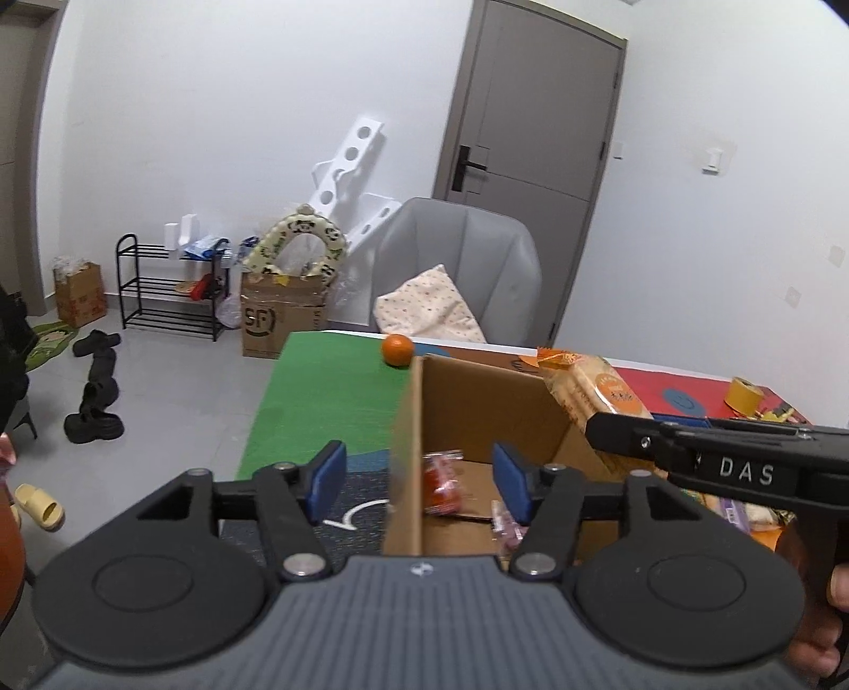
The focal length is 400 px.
Taking the small orange near (396, 348) as the reference, is the cardboard box near (278, 305) closer or farther from the camera's point of view?
(1) farther
(2) closer
1

Which is true of the yellow tape roll compared with the cardboard box near (278, 305): it is farther from the camera, or it is closer to the camera?
(1) farther
(2) closer
2

Considering only width, is the small orange near (396, 348) narrow enough to pass between fingers opened to 60 mm?
(1) No
(2) Yes
2

I need the cardboard box near (278, 305) at the yellow tape roll. Do I move it left or right in the picture?
(1) left
(2) right
2

relative to the small orange near (396, 348), is the yellow tape roll left or right in the picture?
(1) left
(2) right
2

